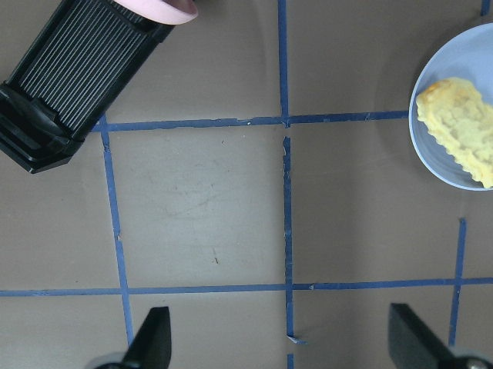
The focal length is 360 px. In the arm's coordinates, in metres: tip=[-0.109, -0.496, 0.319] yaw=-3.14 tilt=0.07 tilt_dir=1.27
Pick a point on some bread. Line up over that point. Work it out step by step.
Bread: pixel (454, 113)
Spot straight below the gripper: (264, 184)
Error right in the picture: about 0.221 m
Error up in the picture: about 0.089 m
Picture right, in the arm's axes = (cos(yaw), sin(yaw)) = (cos(-3.14), sin(-3.14)) = (-1.000, -0.002)
Picture up, in the arm's axes = (-sin(yaw), cos(yaw)) = (0.002, -1.000)
Move = error right * picture right + error up * picture up = 0.221 * (-1.000, -0.002) + 0.089 * (0.002, -1.000) = (-0.221, -0.089) m
Goal = tip + move = (-0.109, -0.496) + (-0.221, -0.089) = (-0.330, -0.585) m
Length of the move = sqrt((-0.221)^2 + (-0.089)^2) = 0.238 m
Lined up to begin with (within 0.02 m)? 0.238 >= 0.02, so no
